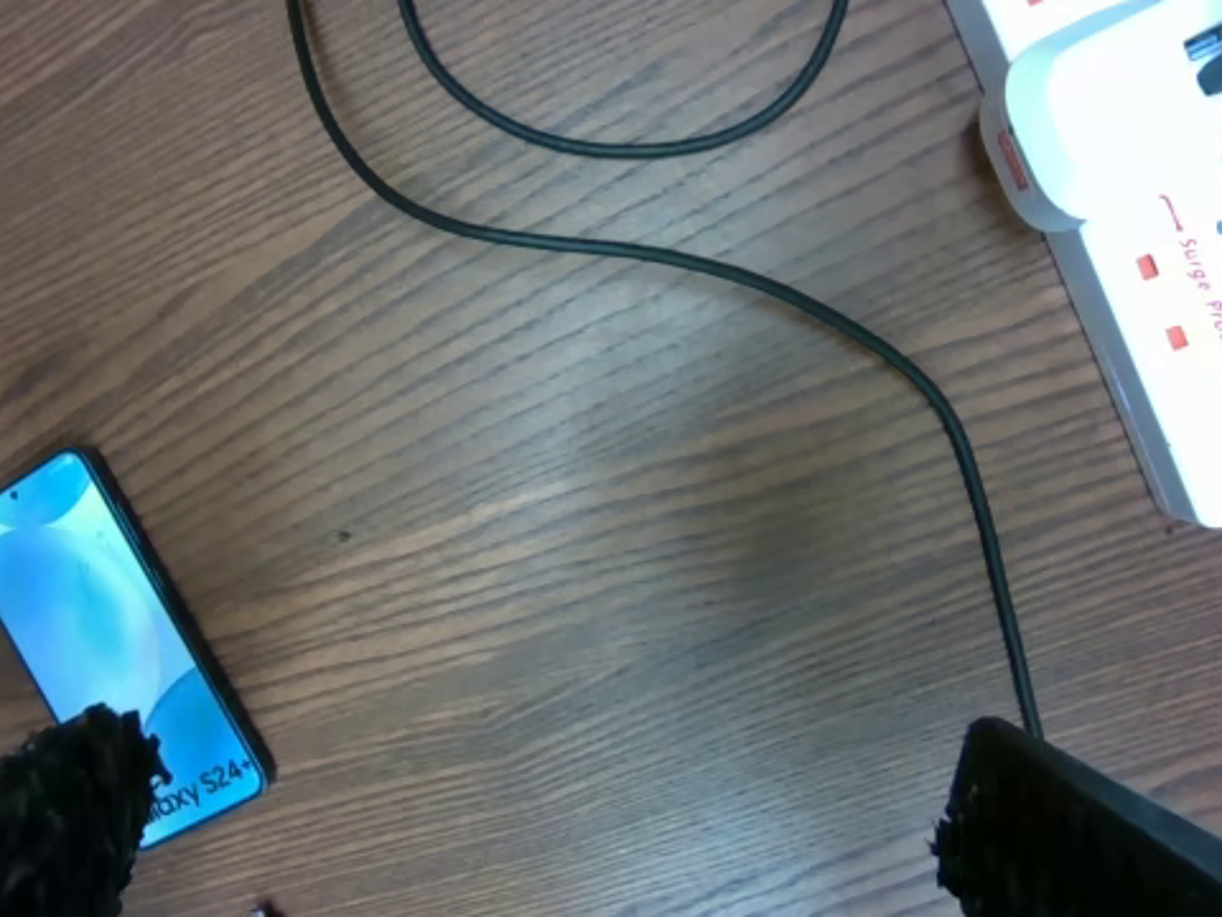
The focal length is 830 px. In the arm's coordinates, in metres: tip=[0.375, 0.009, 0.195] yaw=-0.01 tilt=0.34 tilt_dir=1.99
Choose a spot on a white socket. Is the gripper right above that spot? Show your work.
White socket: pixel (1213, 281)
Where the gripper would land: (644, 486)
Gap right in the picture ≈ 0.163 m
Gap up in the picture ≈ 0.070 m
Picture right, in the arm's axes = (cos(yaw), sin(yaw)) = (cos(-0.01), sin(-0.01)) = (1.000, -0.010)
Picture up, in the arm's axes = (-sin(yaw), cos(yaw)) = (0.010, 1.000)
Move = gap right × picture right + gap up × picture up = 0.163 × (1.000, -0.010) + 0.070 × (0.010, 1.000) = (0.164, 0.068) m
Goal = tip + move = (0.375, 0.009) + (0.164, 0.068) = (0.539, 0.077) m
Distance to move = √(0.164² + 0.068²) = 0.178 m
Lined up (within 0.02 m)? 0.178 ≥ 0.02, so no
